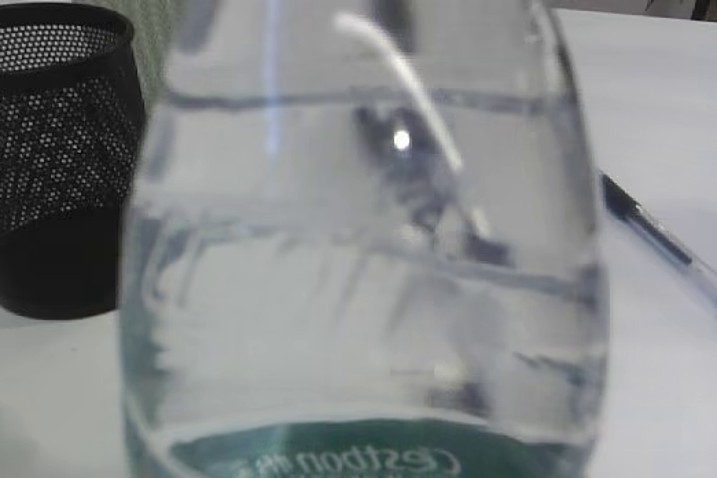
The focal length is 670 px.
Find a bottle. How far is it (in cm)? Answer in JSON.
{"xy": [448, 205], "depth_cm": 32.9}
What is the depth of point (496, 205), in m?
0.335
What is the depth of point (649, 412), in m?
0.240
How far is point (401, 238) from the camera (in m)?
0.303
